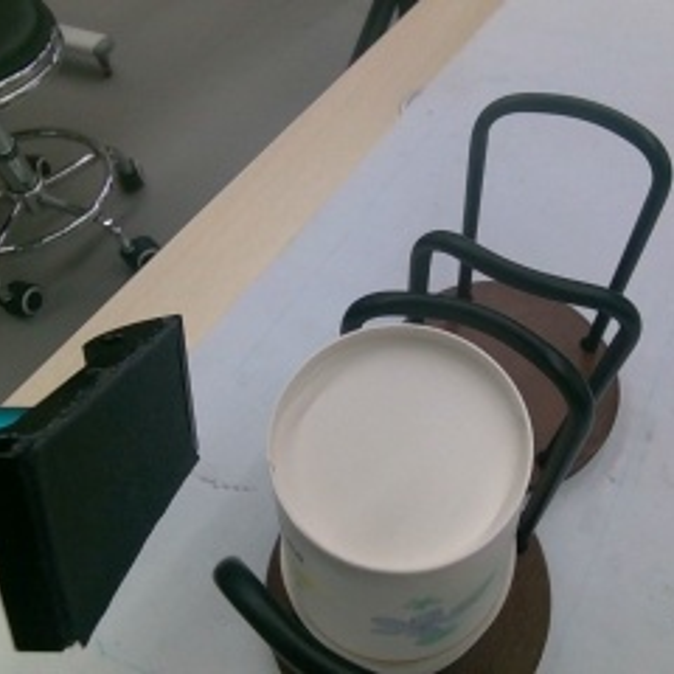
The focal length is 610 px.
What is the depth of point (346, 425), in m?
0.125
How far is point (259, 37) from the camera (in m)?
1.557
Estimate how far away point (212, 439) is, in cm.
27.1
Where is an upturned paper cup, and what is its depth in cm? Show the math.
Position in the image: (400, 478)
Opposite edges: (276, 498), (526, 498)
Size in pixels = 526 - 276 = 250 px
True size: about 4.8 cm
Distance = focal length * true size / size in pixels = 610 * 4.8 / 250 = 11.7 cm
